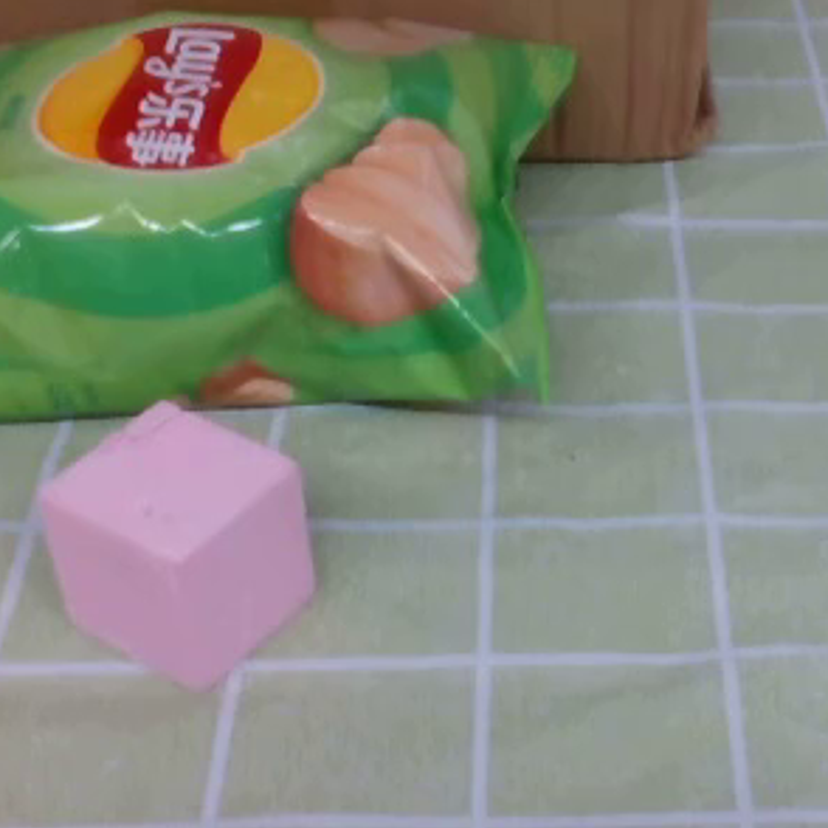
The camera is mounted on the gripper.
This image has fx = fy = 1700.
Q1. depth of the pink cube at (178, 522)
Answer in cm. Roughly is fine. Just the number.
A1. 32

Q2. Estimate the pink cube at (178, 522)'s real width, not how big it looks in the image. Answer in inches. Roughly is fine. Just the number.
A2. 2

